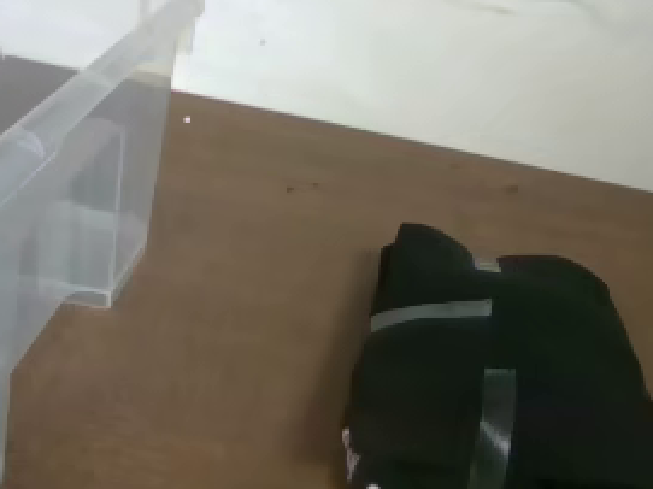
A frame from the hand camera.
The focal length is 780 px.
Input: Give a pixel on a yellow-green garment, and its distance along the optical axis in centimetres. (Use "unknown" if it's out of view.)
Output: unknown
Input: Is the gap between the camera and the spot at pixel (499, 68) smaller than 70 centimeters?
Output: Yes.
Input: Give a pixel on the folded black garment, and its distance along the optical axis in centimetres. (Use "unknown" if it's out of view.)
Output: (512, 425), 28 centimeters
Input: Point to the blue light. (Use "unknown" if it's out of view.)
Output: unknown
